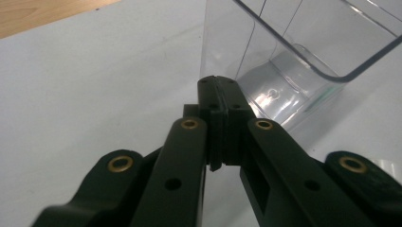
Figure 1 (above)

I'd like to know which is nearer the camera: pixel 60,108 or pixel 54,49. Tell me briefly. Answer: Pixel 60,108, I think.
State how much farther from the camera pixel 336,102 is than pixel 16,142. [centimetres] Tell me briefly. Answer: That's about 3.2 cm.
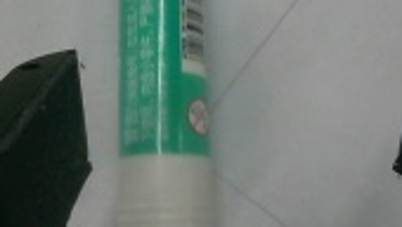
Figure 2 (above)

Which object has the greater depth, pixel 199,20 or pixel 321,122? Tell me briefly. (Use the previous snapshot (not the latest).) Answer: Pixel 199,20 sits farther back.
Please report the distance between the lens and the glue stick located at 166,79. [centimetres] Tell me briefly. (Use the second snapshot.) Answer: Estimated at 13.3 cm.
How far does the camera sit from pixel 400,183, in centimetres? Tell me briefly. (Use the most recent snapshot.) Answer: It's 15.2 cm away.
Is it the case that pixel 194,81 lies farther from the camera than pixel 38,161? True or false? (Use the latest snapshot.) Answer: true
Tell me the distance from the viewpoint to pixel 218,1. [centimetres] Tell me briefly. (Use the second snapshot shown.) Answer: It's roughly 16.4 cm from the lens.
